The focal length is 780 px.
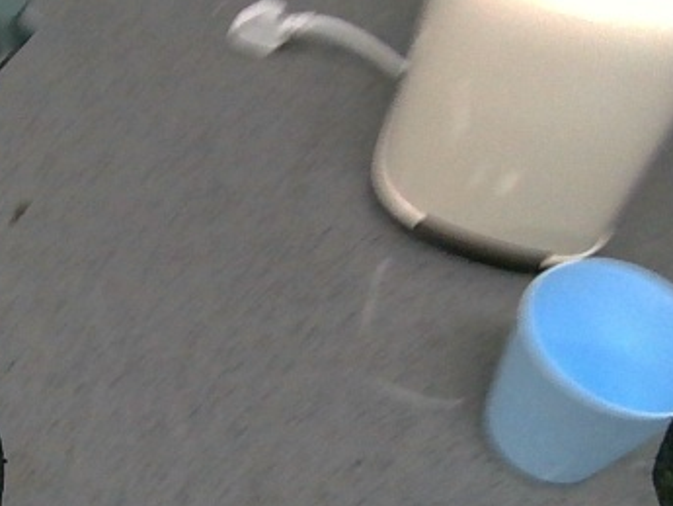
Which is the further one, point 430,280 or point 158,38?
point 158,38

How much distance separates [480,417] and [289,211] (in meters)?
0.160

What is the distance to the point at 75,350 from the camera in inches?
14.66

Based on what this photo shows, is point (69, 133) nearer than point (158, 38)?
Yes

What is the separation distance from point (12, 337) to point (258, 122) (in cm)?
21.8

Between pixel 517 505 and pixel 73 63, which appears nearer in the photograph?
pixel 517 505

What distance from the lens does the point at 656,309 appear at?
353 millimetres

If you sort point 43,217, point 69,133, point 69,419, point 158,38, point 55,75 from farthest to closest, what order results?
point 158,38 > point 55,75 > point 69,133 > point 43,217 > point 69,419

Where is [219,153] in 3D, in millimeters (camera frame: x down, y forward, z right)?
(-61, 485, -73)

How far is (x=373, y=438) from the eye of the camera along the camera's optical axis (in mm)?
369

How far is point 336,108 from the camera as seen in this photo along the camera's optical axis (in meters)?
0.532

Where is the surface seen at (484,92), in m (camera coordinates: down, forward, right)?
(-0.075, 0.382, 0.069)

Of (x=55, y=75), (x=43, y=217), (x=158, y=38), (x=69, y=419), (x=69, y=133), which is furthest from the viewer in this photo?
(x=158, y=38)

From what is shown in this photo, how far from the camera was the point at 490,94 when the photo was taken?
38.2 cm

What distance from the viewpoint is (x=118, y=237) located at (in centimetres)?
42.6

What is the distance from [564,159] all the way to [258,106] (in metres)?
0.212

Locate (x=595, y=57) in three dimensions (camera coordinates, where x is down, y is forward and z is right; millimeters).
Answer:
(-84, 358, 112)

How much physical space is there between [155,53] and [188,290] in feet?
0.710

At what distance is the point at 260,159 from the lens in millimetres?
487

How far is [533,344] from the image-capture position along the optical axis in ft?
1.028

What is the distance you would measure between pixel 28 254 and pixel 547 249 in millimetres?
281

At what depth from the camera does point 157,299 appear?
1.315 ft
